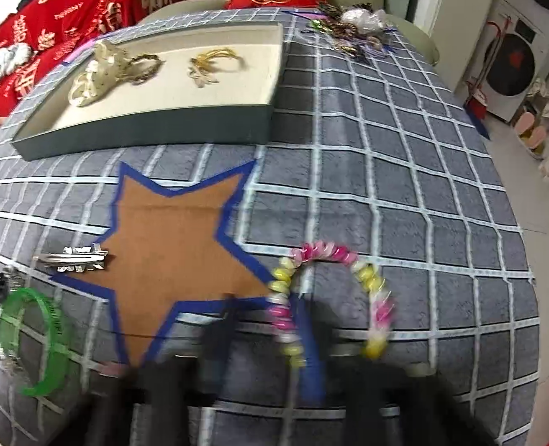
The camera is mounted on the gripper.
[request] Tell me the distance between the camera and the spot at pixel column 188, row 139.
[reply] 178 millimetres
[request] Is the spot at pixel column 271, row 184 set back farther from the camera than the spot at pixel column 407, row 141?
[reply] no
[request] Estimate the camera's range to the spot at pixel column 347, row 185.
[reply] 164 millimetres
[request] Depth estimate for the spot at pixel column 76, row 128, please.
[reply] 157 millimetres
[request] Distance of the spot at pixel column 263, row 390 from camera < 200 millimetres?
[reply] yes
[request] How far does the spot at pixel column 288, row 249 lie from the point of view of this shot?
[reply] 141 millimetres
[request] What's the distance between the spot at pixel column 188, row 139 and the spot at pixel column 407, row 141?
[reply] 178 millimetres
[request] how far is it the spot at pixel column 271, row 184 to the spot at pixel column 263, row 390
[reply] 120 millimetres
